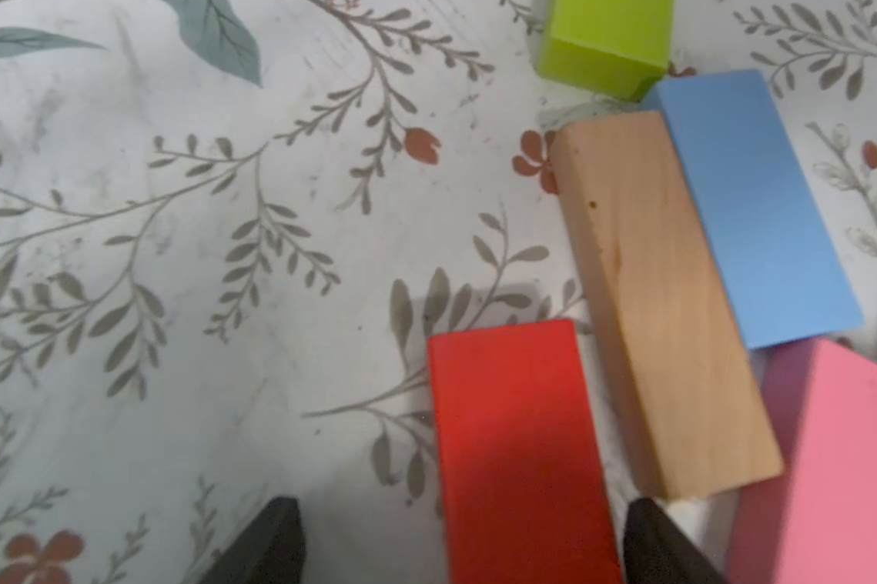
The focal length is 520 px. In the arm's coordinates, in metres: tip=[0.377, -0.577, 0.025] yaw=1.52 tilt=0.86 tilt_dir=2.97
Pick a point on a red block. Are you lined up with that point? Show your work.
Red block: pixel (520, 450)
Spot straight below the gripper: (459, 521)
Offset right in the picture ≈ 0.009 m
Offset up in the picture ≈ 0.011 m
Picture right, in the arm's axes = (cos(yaw), sin(yaw)) = (cos(1.52), sin(1.52)) = (0.051, 0.999)
Picture up, in the arm's axes = (-sin(yaw), cos(yaw)) = (-0.999, 0.051)
Move = offset right × picture right + offset up × picture up = 0.009 × (0.051, 0.999) + 0.011 × (-0.999, 0.051) = (-0.011, 0.010) m
Target = tip + move = (0.377, -0.577) + (-0.011, 0.010) = (0.366, -0.567) m
Length of the move = √((-0.011)² + 0.010²) = 0.015 m
Lined up (within 0.02 m)? 0.015 < 0.02, so yes
